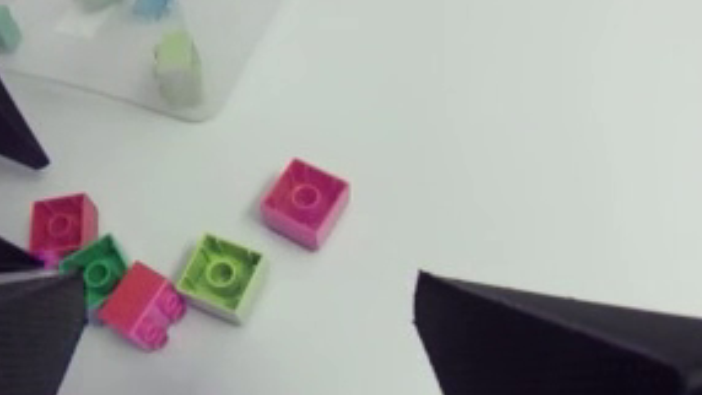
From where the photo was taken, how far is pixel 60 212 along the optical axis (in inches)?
10.56

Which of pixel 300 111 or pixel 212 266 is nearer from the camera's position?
pixel 212 266

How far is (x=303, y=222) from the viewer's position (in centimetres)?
26.7

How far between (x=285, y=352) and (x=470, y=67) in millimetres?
200

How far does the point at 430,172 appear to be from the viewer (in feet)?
0.974

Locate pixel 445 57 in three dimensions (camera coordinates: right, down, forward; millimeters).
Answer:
(60, -85, 337)

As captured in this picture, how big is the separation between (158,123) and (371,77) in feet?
0.429

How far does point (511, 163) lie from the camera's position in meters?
0.299

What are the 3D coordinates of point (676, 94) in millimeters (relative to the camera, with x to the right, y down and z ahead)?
(220, -61, 324)

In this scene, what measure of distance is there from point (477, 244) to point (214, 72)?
7.39 inches

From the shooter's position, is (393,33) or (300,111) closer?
(300,111)

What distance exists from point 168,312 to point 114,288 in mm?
33

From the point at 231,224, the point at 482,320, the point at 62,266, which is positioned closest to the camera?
the point at 482,320

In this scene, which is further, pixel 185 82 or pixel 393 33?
pixel 393 33

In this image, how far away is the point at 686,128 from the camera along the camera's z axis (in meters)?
0.310

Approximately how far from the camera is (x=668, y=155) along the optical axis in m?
0.301

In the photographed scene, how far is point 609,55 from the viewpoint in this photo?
0.340m

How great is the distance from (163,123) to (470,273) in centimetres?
19.2

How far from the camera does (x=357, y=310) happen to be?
26.0 centimetres

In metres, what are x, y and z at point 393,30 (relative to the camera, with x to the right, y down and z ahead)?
(0.030, -0.107, 0.350)

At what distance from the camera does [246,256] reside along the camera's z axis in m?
0.254

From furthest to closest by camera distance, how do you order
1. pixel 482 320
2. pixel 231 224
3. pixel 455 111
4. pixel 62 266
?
pixel 455 111
pixel 231 224
pixel 62 266
pixel 482 320
